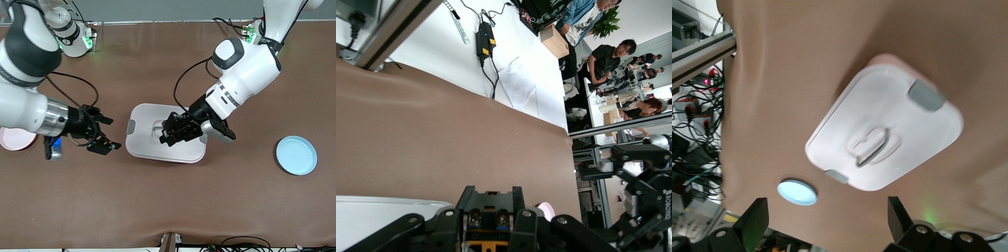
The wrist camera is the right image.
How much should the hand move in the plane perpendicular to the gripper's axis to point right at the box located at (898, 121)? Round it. 12cm right and 4cm up
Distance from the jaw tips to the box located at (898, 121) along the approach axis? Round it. 23cm
